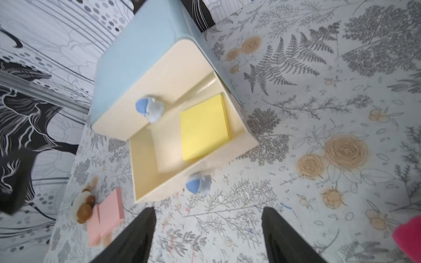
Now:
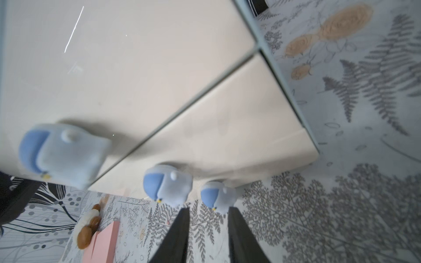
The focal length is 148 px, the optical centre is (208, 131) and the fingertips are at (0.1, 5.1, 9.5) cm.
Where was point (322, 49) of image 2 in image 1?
[243, 57]
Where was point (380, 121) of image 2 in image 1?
[261, 91]
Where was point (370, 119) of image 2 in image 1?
[258, 91]
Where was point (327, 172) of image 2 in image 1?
[245, 115]
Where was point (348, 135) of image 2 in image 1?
[252, 98]
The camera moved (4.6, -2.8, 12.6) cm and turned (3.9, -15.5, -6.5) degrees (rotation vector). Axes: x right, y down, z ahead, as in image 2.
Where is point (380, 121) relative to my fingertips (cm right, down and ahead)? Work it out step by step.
Same point in image 1: (261, 91)
Lens distortion: small
Corrected for the turn = (261, 91) rotated by (-3.9, 15.5, 6.5) degrees = (315, 106)
Shift in x = 315 − 380 = -65 px
Pixels from centre = 315 − 208 = 107 px
Depth = (focal length × move right − pixels from centre × move ahead) ÷ shift = (148 × 4.6 − 107 × 12.6) ÷ (-65) = (680.8 − 1348.2) ÷ (-65) = -667.4 ÷ (-65) = 10.3 cm
Right of the camera = (x − centre x) × depth ÷ focal length = (380 − 208) × 10.3 ÷ 148 = 12.0 cm
Down from the camera = (y − centre y) × depth ÷ focal length = (121 − 131) × 10.3 ÷ 148 = -0.7 cm
Offset = (right, down, depth) − fingertips = (12.0, -0.7, 10.3) − (0.1, 5.1, 9.5) = (11.9, -5.8, 0.8) cm
Between the fingers? no
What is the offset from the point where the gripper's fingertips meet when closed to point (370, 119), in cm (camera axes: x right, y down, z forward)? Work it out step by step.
Same point in image 1: (258, 91)
Lens distortion: small
Corrected for the turn = (258, 91) rotated by (-3.9, 15.5, 6.5) degrees = (312, 106)
Shift in x = 312 − 370 = -58 px
Pixels from centre = 312 − 208 = 104 px
Depth = (focal length × move right − pixels from centre × move ahead) ÷ shift = (148 × 4.6 − 104 × 12.6) ÷ (-58) = (680.8 − 1310.4) ÷ (-58) = -629.6 ÷ (-58) = 10.9 cm
Right of the camera = (x − centre x) × depth ÷ focal length = (370 − 208) × 10.9 ÷ 148 = 11.9 cm
Down from the camera = (y − centre y) × depth ÷ focal length = (119 − 131) × 10.9 ÷ 148 = -0.9 cm
Offset = (right, down, depth) − fingertips = (11.9, -0.9, 10.9) − (0.1, 5.1, 9.5) = (11.8, -6.0, 1.4) cm
Between the fingers? no
